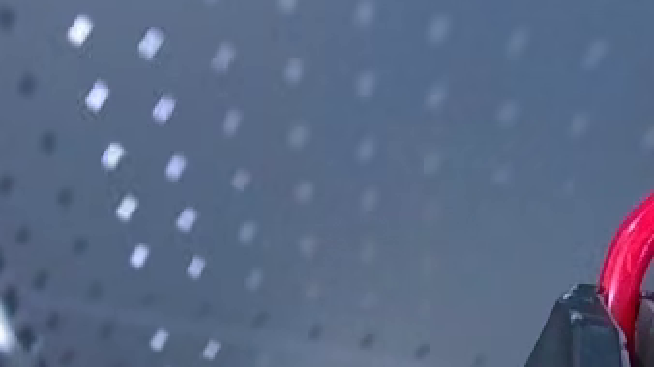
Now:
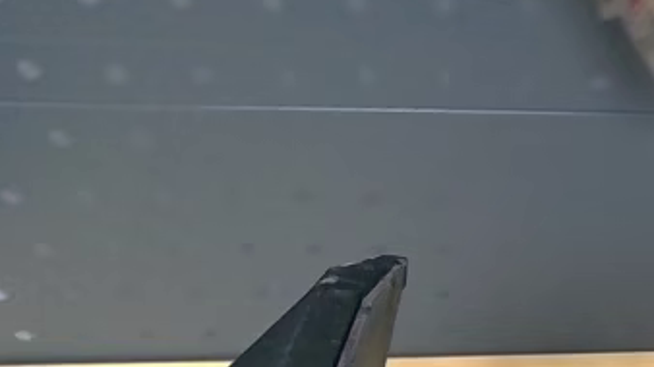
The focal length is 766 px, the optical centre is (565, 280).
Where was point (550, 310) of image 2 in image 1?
out of view
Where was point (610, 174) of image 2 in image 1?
out of view
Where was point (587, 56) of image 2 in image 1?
out of view
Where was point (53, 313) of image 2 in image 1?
out of view
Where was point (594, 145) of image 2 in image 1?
out of view
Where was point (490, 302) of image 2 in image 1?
out of view
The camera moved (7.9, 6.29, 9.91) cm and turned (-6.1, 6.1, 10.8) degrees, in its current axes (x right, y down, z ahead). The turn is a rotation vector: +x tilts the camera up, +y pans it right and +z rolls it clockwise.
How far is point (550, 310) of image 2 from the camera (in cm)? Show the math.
Same point in image 1: out of view, so can't triangulate
Depth ≈ 32.4 cm
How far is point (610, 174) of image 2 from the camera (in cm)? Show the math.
Same point in image 1: out of view, so can't triangulate
Depth ≈ 27.4 cm
